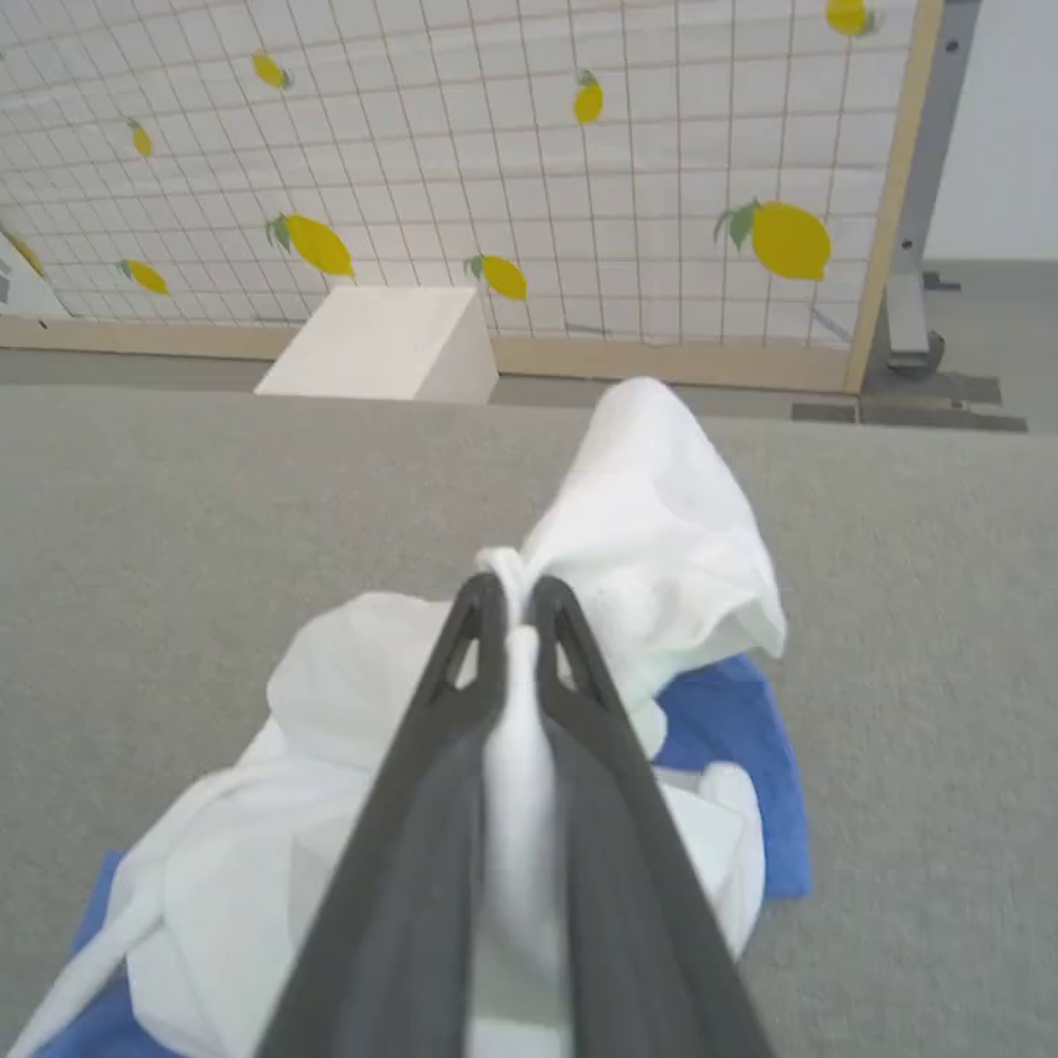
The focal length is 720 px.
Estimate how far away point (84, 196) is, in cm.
100.9
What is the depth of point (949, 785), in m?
0.245
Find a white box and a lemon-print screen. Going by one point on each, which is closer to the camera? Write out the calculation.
White box: pixel (388, 344), depth ≈ 88.1 cm
Lemon-print screen: pixel (504, 146), depth ≈ 77.1 cm
Comparison: 77.1 < 88.1
Answer: lemon-print screen
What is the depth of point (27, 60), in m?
0.861
